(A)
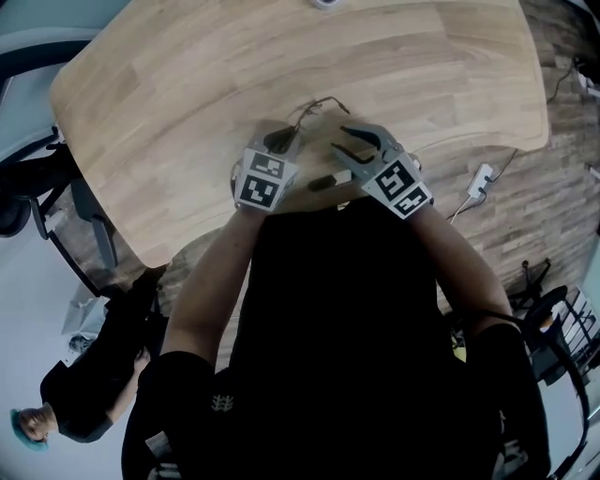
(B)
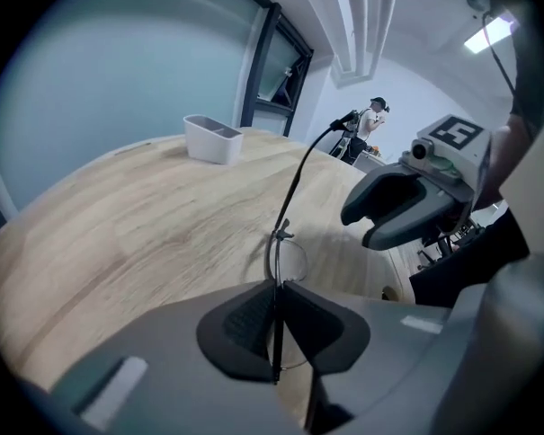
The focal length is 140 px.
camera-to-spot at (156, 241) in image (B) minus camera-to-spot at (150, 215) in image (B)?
Approximately -0.021 metres.
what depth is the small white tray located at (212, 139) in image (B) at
0.251 metres from the camera.
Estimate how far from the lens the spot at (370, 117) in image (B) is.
Somewhere near 1.361 metres.
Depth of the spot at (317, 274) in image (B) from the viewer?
The depth is 0.147 metres.
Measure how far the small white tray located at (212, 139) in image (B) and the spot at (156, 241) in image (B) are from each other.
Just about 0.227 metres.
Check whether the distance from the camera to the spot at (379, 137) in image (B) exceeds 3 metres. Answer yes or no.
no
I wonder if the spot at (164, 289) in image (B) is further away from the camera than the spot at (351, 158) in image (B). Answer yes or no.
no
